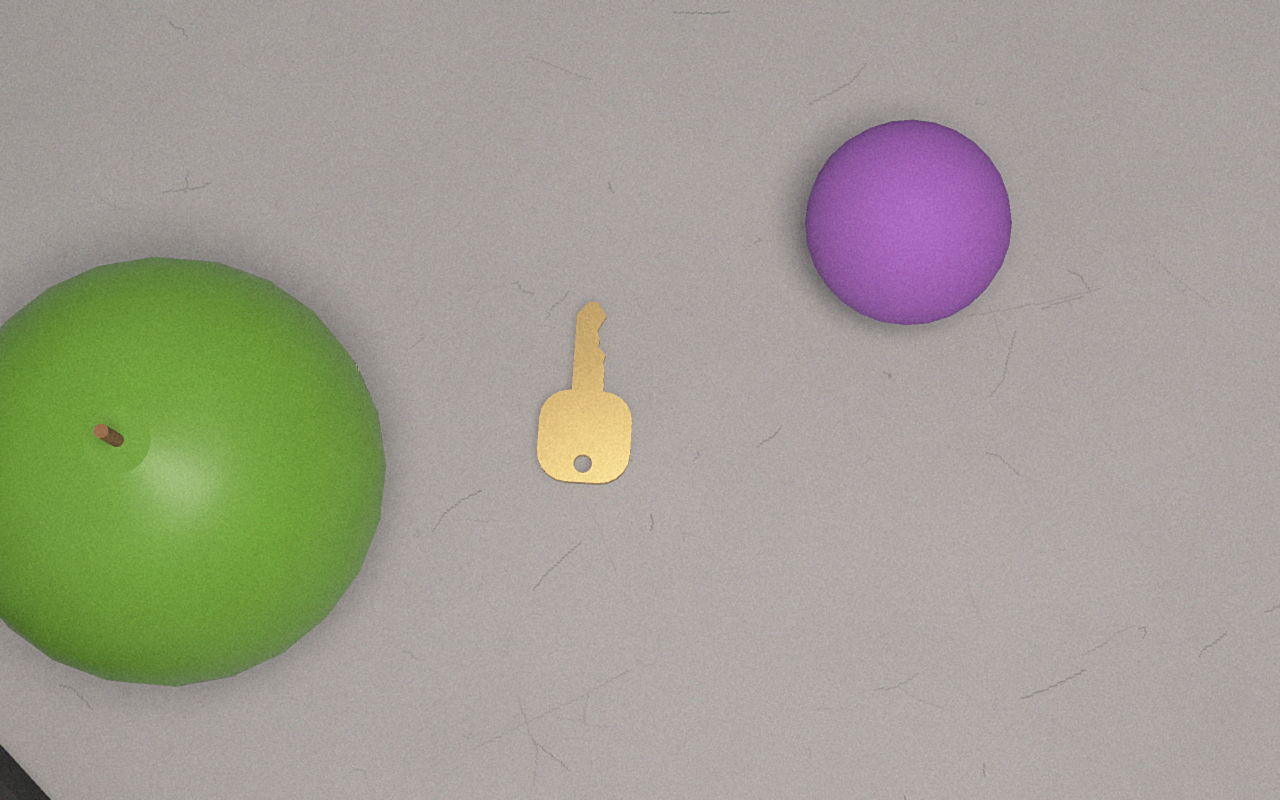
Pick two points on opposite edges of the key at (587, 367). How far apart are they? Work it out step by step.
True size ~ 4.0 cm
Edges: (581, 483), (592, 302)
Size in the image = sqrt((592 - 581)**2 + (483 - 302)**2) = 181 px
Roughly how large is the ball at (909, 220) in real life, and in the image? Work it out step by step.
True size ~ 4.2 cm
Edges: (836, 294), (981, 149)
Size in the image = sqrt((981 - 836)**2 + (294 - 149)**2) = 205 px
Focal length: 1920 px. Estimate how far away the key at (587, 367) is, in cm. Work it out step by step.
Distance = focal length * true size / size in the image = 1920 * 4.0 / 181 = 42.4 cm
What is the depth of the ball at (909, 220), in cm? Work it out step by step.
Distance = focal length * true size / size in the image = 1920 * 4.2 / 205 = 39.3 cm
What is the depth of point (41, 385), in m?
0.343
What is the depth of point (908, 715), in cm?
40.6
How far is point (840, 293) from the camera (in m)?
0.398
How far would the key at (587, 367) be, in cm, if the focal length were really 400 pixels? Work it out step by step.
Distance = focal length * true size / size in the image = 400 * 4.0 / 181 = 8.8 cm
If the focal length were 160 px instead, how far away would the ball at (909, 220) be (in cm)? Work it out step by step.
Distance = focal length * true size / size in the image = 160 * 4.2 / 205 = 3.3 cm
